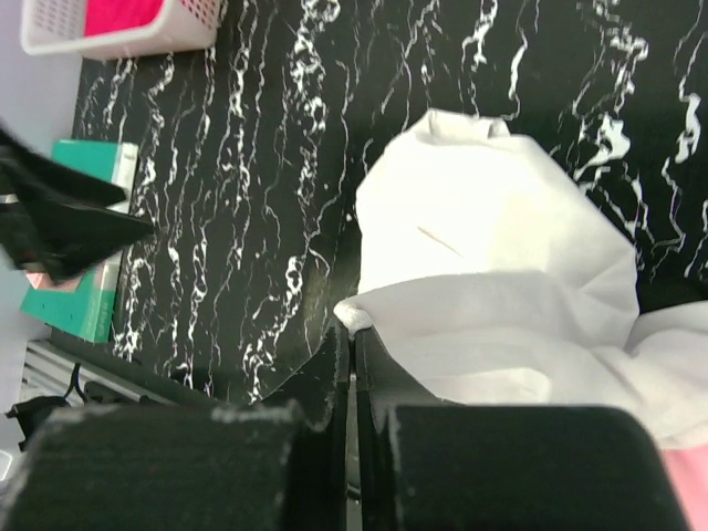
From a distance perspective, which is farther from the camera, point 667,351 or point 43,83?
point 43,83

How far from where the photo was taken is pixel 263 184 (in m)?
0.544

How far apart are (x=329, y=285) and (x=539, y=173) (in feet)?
0.835

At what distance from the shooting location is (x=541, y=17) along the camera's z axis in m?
0.395

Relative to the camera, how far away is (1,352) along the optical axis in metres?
0.771

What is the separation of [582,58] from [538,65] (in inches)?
1.43

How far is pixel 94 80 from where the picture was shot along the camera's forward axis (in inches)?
29.08

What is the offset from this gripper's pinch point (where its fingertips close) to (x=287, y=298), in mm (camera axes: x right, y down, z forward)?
(-83, 14, 369)

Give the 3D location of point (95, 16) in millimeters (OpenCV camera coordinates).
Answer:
(-407, -394, 664)

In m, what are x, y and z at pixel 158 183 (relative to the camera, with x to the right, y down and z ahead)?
(-0.298, -0.130, 0.642)

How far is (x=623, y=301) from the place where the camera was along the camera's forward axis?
0.293 metres

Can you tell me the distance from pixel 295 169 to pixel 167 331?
30.3cm

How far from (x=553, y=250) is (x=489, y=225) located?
0.054 m

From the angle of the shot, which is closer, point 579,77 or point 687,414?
point 687,414

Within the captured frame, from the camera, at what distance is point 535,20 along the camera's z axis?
397mm

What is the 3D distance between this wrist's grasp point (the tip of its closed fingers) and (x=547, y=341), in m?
0.175

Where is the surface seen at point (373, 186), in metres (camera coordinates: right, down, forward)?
(0.015, -0.082, 0.426)

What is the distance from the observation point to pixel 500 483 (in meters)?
0.031

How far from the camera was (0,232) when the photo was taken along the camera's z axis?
11.36 inches

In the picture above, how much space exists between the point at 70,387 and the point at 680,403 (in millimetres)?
832

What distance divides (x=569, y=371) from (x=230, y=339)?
41.5 centimetres

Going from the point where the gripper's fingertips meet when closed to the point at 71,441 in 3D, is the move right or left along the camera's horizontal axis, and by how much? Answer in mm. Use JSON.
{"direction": "left", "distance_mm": 20}

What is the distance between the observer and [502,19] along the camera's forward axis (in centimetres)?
41.2

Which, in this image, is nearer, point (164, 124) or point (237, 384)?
point (237, 384)

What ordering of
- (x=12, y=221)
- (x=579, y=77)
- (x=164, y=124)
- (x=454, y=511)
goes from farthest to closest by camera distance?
(x=164, y=124)
(x=579, y=77)
(x=12, y=221)
(x=454, y=511)

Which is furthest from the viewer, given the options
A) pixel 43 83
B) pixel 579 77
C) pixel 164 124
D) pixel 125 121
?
pixel 43 83

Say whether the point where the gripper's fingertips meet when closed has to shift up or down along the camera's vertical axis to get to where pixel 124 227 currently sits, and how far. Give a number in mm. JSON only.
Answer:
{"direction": "up", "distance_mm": 54}
